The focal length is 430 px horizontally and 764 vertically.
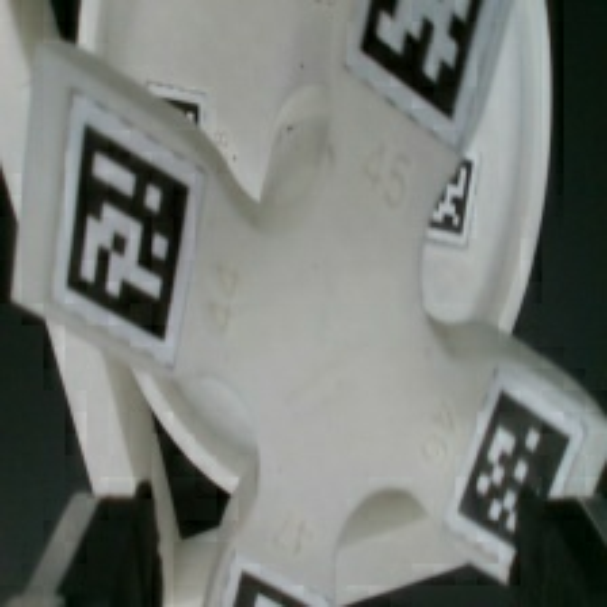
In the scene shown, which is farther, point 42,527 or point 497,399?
point 42,527

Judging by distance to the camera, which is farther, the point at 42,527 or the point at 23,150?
the point at 42,527

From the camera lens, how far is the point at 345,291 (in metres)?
0.087

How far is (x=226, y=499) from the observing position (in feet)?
0.775

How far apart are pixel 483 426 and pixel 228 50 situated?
5.50 inches

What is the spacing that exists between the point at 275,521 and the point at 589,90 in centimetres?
18.8

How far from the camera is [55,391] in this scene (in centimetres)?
22.0

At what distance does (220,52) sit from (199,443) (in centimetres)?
10.6

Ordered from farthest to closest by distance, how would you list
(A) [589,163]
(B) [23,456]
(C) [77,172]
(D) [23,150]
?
(B) [23,456]
(A) [589,163]
(D) [23,150]
(C) [77,172]

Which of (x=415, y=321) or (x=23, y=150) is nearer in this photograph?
(x=415, y=321)

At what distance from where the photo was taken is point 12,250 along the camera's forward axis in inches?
8.04

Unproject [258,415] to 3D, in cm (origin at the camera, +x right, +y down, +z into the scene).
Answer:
(-1.0, 1.4, 9.2)

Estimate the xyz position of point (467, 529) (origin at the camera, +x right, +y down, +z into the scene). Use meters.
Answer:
(0.038, 0.031, 0.101)

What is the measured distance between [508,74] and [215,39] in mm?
128

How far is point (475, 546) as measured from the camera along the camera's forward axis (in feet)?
0.334

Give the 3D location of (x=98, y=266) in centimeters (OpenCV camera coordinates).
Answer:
(-4.1, -0.3, 8.4)

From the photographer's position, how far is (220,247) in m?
0.084

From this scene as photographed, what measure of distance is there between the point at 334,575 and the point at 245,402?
0.033 m

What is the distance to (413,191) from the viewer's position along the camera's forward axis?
0.084 metres

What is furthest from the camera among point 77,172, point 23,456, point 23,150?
point 23,456

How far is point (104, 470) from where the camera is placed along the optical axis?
19.8 centimetres

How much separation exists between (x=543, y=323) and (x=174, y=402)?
18.7 cm

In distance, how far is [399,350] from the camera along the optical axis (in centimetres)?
9.1
